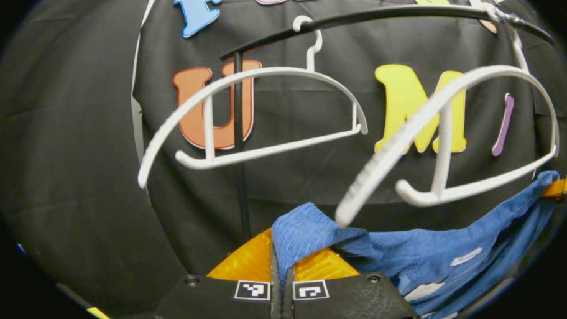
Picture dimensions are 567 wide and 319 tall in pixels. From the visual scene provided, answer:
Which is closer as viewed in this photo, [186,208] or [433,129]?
[433,129]

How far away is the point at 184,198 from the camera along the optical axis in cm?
66.9

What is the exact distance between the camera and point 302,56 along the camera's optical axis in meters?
0.487

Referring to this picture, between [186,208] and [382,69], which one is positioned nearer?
[382,69]

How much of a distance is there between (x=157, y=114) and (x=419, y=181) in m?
0.923

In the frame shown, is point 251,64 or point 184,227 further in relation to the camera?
point 184,227

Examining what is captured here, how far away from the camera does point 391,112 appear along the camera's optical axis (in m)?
0.480

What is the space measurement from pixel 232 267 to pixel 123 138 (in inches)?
27.15

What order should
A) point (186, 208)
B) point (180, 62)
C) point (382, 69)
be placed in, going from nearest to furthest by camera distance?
point (382, 69) < point (180, 62) < point (186, 208)

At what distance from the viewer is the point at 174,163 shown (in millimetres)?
632

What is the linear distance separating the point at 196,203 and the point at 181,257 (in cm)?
41.7

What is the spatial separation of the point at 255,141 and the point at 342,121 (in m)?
0.255

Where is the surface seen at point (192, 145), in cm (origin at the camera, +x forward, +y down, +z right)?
(60.2, -4.6, -29.9)

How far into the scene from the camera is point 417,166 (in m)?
0.521

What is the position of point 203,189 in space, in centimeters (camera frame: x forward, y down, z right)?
(64.4, 12.4, -27.6)

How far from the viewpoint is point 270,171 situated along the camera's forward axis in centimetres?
58.5

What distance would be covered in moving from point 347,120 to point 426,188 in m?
0.375

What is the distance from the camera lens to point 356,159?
1.782 ft

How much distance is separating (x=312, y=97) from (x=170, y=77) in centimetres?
48.7

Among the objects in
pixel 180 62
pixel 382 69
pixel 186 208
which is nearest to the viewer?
pixel 382 69

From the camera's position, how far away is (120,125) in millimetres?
502

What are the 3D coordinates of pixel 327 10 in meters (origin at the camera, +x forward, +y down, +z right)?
(0.429, -0.509, 0.137)

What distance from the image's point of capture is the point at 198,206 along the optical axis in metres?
0.669
